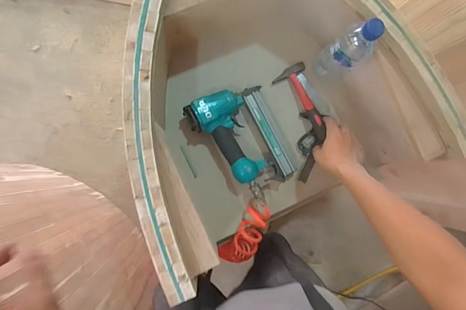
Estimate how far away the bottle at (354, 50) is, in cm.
61.3
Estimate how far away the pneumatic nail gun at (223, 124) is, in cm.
66.0
